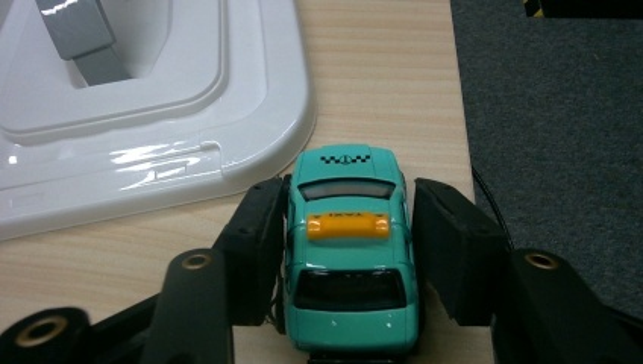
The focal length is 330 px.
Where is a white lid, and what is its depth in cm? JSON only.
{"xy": [150, 114], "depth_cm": 13.4}
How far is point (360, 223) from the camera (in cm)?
8.3
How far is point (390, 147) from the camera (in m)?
0.131
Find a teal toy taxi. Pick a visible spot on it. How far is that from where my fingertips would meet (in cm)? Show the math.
Where the fingertips would meet: pixel (347, 201), depth ≈ 11.2 cm
Teal toy taxi: pixel (349, 257), depth ≈ 8.2 cm
Ahead = object depth − fingertip depth = 8.2 − 11.2 = -3.0 cm
Right of the fingertips ≈ -0.2 cm
Down from the fingertips ≈ 1.2 cm
Total distance = √(ahead² + right² + down²) = √((-3.0)² + (-0.2)² + 1.2²) = 3.2 cm
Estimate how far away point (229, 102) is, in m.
0.139
